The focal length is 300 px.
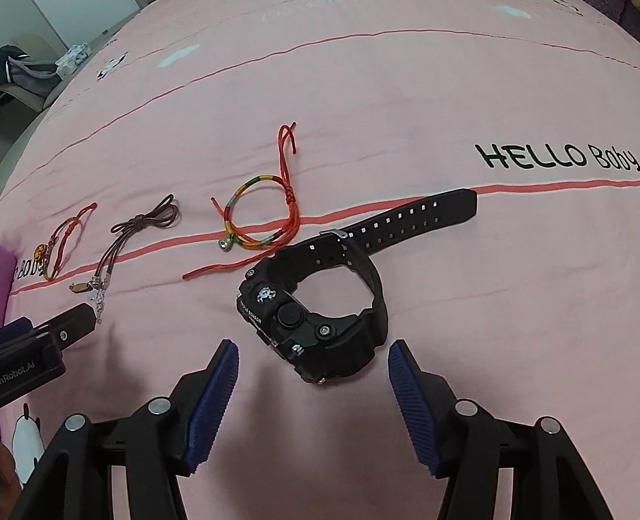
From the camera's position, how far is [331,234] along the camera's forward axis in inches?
5.87

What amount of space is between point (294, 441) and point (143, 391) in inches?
3.77

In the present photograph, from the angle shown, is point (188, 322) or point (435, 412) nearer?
point (435, 412)

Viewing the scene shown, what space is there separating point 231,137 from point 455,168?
172 mm

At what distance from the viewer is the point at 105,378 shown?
153 mm

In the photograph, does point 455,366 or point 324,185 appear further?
point 324,185

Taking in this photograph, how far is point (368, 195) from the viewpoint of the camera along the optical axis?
0.582ft

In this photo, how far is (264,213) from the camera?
18.6 cm

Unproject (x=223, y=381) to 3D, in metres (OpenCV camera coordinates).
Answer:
(-0.033, 0.042, 0.095)

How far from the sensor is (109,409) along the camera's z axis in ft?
0.470

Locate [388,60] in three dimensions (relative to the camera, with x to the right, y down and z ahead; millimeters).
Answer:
(67, -195, 244)

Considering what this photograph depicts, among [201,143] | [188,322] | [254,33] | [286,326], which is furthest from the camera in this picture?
[254,33]

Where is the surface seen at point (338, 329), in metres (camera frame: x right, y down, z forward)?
(0.007, 0.025, 0.106)

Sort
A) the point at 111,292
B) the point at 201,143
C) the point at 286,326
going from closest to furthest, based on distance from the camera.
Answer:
the point at 286,326 < the point at 111,292 < the point at 201,143

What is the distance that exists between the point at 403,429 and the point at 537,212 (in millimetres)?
148

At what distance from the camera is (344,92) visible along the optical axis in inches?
9.00

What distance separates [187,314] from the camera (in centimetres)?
16.4

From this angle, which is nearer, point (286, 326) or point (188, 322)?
point (286, 326)

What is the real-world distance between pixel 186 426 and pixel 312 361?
55 mm

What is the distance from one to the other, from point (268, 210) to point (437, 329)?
0.120 metres

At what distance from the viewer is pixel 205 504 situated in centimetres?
11.1

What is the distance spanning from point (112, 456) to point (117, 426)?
0.036 ft

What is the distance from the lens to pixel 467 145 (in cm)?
18.2
